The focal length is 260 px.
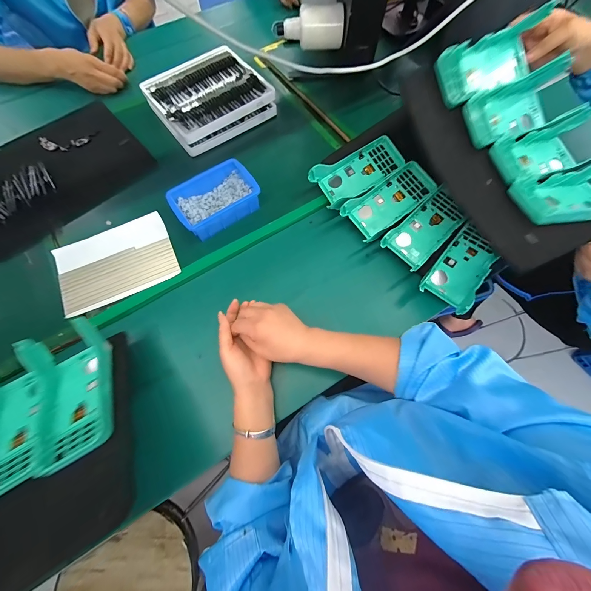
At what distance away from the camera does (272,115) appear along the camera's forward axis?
582 millimetres

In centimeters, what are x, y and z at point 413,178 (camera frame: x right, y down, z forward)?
(22.2, -22.0, 48.7)

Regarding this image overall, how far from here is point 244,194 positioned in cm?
48.7

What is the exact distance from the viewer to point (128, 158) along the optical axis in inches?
21.88

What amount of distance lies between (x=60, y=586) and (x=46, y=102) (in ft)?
3.828

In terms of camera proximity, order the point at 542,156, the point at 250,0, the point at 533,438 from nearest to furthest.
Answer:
the point at 533,438 < the point at 542,156 < the point at 250,0

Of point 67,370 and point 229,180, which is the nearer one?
point 67,370

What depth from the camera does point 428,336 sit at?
0.358 m

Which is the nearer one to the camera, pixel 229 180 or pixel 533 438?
pixel 533 438

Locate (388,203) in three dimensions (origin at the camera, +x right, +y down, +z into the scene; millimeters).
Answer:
(176, -174, 489)

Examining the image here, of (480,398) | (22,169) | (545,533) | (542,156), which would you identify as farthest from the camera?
(22,169)

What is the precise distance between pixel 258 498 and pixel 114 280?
41.6 cm

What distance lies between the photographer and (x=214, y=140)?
0.559 metres

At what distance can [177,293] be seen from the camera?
17.71 inches

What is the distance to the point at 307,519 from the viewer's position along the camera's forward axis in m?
0.204

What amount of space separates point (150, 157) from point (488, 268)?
2.287 ft

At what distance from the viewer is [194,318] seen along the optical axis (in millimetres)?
459

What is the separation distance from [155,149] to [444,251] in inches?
24.63

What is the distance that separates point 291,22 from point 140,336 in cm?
72.0

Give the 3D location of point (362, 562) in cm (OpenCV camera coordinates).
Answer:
(5.7, 22.8, 22.2)

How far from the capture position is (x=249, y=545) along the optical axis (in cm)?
28.5

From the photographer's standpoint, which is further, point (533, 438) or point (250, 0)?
point (250, 0)

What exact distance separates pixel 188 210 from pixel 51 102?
2.166 ft
